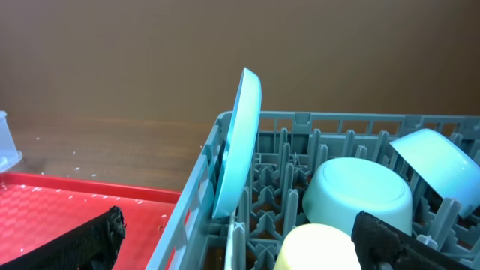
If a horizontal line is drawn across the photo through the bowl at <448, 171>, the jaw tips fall below it.
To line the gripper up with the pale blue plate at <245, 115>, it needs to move 0.2 in right.
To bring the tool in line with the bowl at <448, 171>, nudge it right.
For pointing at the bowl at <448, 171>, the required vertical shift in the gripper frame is down.
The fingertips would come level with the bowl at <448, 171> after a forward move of 6.1 in.
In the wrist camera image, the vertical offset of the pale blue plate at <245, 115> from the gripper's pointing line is 0.1 in up.
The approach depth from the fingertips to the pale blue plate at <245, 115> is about 4.6 in.
